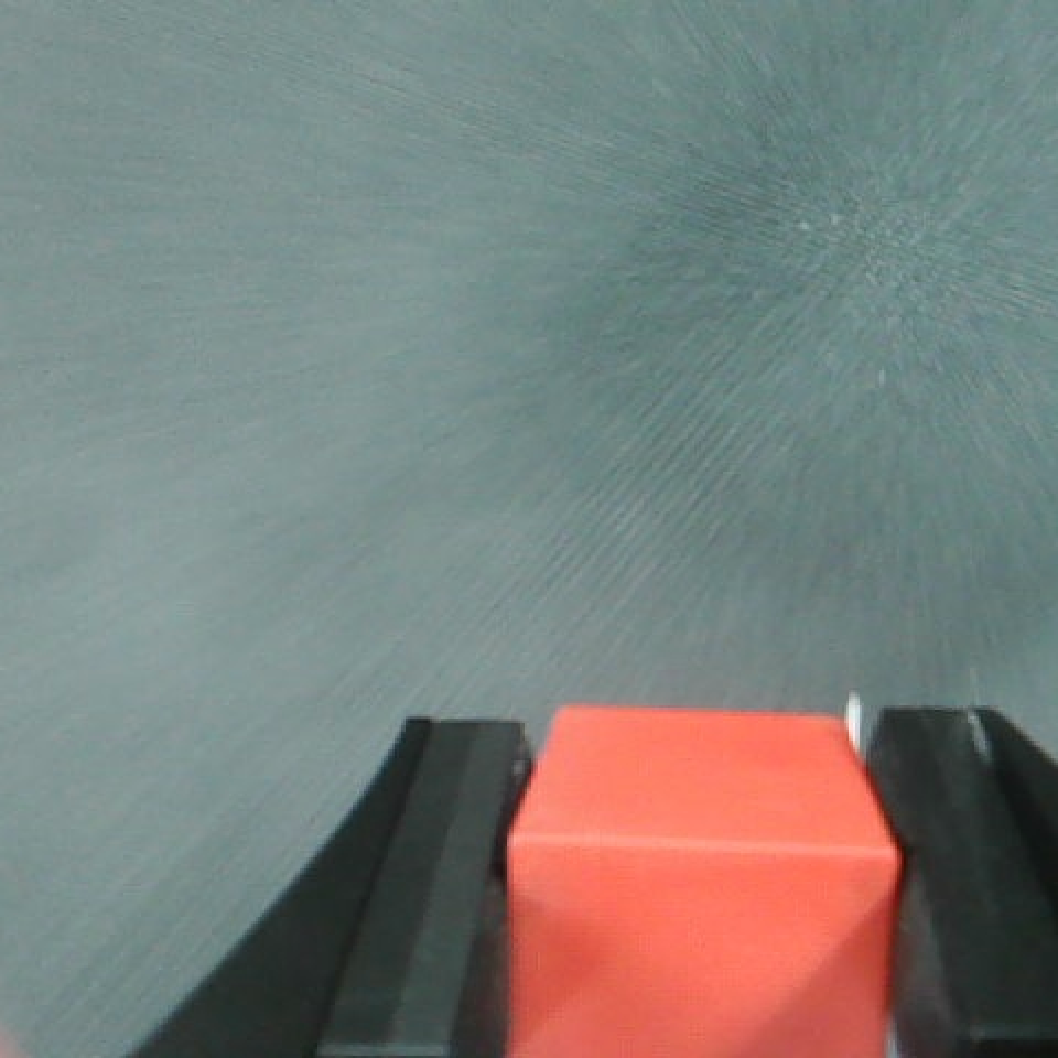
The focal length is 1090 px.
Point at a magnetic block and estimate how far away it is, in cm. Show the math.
Position in the image: (704, 858)
Endpoints: (510, 881), (895, 881)
Span in pixels = 895 − 510 = 385 px
Physical span ≈ 3.3 cm
Depth = focal length × physical span / span in pixels = 1090 × 3.3 / 385 = 9.3 cm
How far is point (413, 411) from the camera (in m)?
0.20
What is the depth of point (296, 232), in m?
0.20
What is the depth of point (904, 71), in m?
0.20
